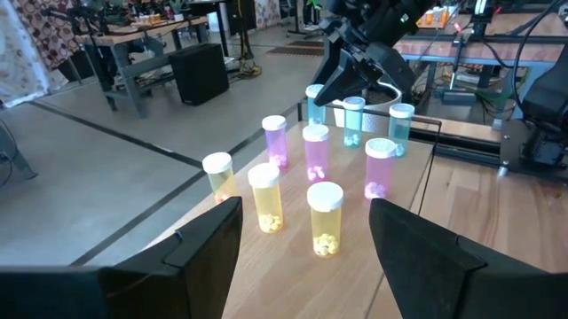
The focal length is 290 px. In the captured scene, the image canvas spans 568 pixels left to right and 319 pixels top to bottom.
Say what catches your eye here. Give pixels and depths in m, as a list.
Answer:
- translucent plastic medicine bottles (324, 218): 0.217 m

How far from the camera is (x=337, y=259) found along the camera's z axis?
0.777 ft

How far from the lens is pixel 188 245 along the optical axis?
6.7cm

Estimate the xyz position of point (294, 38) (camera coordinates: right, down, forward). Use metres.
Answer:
(0.173, -2.547, 5.908)

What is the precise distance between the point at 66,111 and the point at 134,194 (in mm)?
2436

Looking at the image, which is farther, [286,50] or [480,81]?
[286,50]

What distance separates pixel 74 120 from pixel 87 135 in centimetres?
60.8

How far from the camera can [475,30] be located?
4.507 feet

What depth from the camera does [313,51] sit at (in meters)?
4.943

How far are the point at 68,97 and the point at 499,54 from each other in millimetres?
4834

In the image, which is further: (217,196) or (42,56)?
(42,56)

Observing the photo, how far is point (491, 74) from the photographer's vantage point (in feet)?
7.333

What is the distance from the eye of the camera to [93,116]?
3318 millimetres

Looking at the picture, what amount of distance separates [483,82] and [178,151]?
2524 mm

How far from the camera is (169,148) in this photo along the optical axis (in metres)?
2.528

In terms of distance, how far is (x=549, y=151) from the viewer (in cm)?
49.2

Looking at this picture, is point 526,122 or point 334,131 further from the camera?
point 526,122

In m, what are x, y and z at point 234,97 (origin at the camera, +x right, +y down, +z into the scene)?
(-0.610, -0.776, 3.435)
